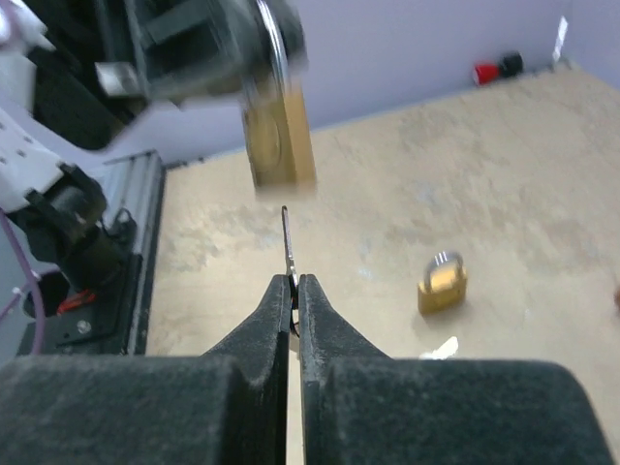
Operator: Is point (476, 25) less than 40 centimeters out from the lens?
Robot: No.
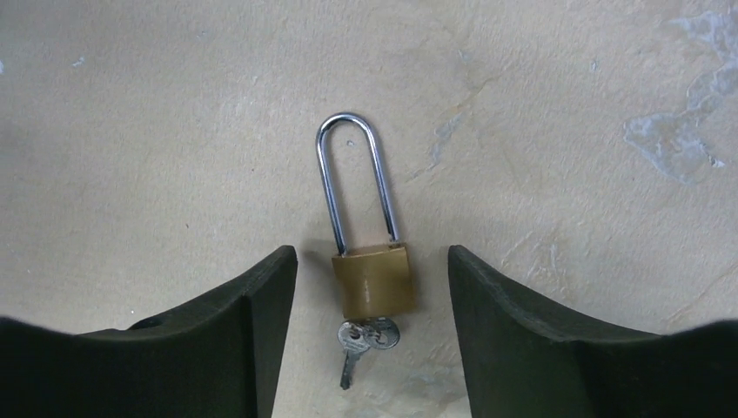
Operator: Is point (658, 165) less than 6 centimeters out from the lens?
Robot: No.
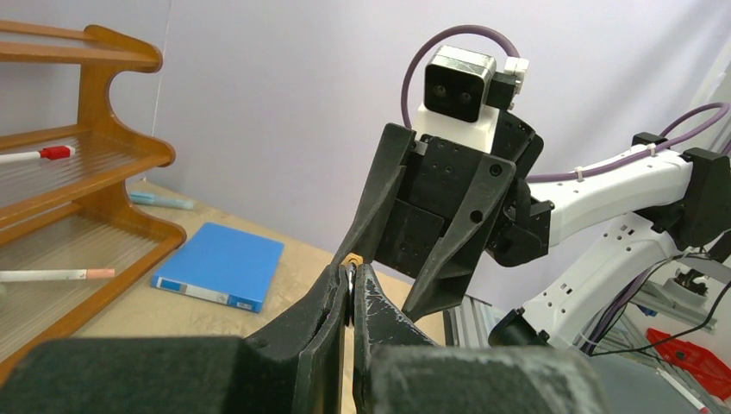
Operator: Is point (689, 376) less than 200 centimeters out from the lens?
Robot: Yes.
